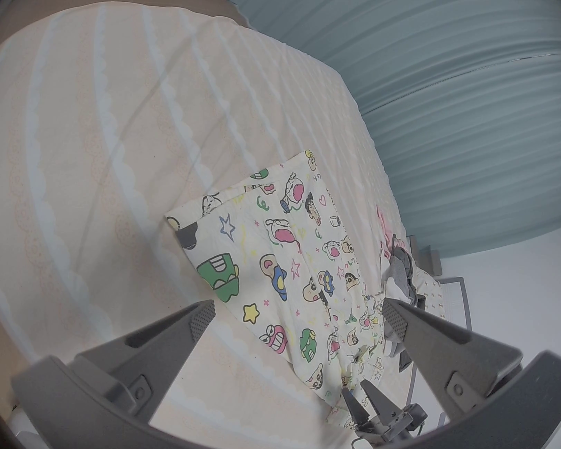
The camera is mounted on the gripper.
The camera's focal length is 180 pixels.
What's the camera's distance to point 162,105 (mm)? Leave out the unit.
158
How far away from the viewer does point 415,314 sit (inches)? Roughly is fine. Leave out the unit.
2
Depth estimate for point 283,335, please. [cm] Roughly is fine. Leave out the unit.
21
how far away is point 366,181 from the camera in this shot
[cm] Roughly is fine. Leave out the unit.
65
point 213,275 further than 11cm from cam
Yep
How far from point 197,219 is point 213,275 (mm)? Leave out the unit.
52
